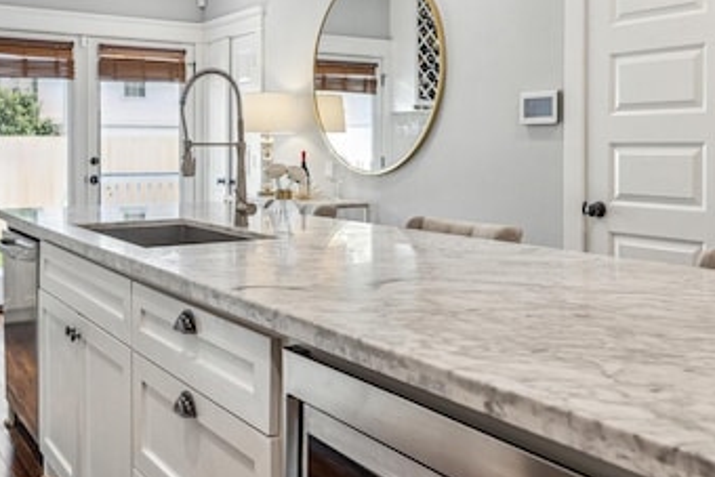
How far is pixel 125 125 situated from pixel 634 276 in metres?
4.93

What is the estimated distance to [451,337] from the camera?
1039 mm

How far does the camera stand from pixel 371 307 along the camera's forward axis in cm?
122

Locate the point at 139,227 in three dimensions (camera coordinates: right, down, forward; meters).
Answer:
(-0.76, -0.04, 2.66)

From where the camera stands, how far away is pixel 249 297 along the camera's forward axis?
1290 millimetres

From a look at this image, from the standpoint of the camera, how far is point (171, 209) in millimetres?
3054

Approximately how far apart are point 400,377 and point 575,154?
2586 millimetres

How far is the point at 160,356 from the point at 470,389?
993 mm

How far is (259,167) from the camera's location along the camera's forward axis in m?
5.52

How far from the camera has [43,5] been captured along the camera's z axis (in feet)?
17.5

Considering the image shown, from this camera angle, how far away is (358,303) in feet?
4.10

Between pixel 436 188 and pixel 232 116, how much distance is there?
2213mm

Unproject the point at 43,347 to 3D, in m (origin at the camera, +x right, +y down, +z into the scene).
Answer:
(-1.08, 0.38, 2.63)

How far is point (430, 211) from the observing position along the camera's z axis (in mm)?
4103

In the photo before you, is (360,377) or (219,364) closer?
(360,377)

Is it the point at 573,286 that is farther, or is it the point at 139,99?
the point at 139,99

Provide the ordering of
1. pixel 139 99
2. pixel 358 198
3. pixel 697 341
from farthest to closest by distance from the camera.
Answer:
pixel 139 99
pixel 358 198
pixel 697 341

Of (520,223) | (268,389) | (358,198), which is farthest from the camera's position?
(358,198)

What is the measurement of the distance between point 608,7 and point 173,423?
8.08ft

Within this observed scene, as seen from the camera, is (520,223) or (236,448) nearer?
(236,448)

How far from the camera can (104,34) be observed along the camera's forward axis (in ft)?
18.4

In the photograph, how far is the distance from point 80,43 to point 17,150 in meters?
0.92

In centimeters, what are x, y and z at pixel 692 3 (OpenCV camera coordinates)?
(122, -87, 290)
